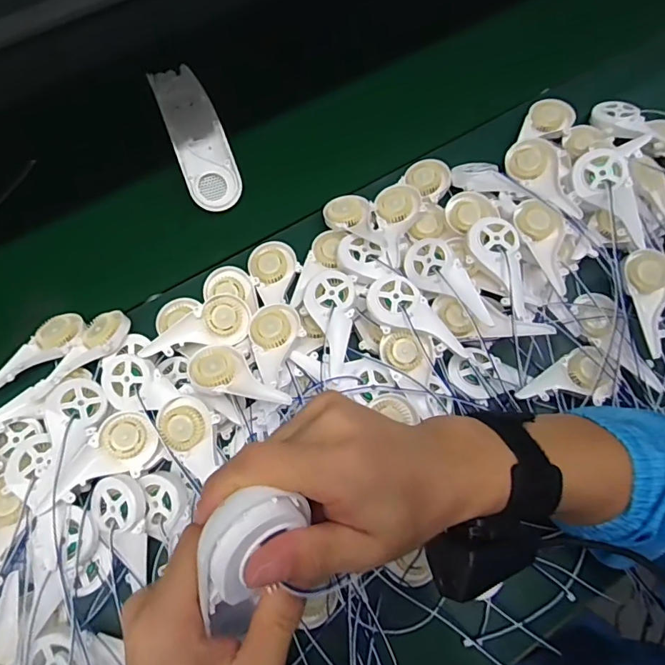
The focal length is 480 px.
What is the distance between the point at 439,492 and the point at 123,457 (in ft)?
0.796

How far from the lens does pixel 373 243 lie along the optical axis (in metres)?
0.424

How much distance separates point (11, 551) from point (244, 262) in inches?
11.11

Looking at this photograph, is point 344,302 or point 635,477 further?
point 344,302

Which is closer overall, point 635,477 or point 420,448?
point 420,448

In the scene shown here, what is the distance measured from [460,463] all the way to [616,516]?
4.84 inches

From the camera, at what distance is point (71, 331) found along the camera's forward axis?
416 mm

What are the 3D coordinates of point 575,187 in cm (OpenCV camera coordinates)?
(21.5, -13.0, 43.6)

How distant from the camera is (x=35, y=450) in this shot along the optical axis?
0.354m

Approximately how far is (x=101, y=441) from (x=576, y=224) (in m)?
0.431

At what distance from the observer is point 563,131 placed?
1.647ft

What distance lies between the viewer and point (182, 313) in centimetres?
41.2

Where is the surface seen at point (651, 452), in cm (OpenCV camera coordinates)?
(19.2, 7.2, 30.6)

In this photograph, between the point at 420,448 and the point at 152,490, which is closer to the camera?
the point at 420,448

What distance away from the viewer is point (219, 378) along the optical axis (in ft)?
1.226

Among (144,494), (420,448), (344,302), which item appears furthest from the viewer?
(344,302)

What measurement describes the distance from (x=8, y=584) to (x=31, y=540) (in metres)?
0.028

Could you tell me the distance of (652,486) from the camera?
0.298 m

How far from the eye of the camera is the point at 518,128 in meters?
0.516

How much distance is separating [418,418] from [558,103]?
0.375 m

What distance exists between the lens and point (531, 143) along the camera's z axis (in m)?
0.459

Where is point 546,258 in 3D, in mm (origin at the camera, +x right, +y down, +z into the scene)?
(177, -62, 408)

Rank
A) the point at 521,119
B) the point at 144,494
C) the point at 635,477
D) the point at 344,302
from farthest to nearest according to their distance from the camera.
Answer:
the point at 521,119 → the point at 344,302 → the point at 144,494 → the point at 635,477
